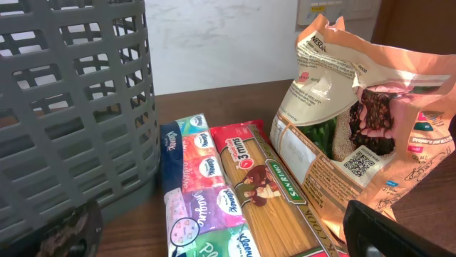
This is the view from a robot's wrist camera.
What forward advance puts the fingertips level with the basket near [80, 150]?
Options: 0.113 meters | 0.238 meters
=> 0.113 meters
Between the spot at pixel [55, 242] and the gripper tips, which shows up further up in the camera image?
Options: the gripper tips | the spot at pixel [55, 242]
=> the gripper tips
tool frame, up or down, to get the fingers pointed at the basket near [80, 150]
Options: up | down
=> down
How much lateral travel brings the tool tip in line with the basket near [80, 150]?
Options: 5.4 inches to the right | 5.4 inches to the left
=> 5.4 inches to the left
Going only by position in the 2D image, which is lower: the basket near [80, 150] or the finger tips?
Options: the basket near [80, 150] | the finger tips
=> the finger tips
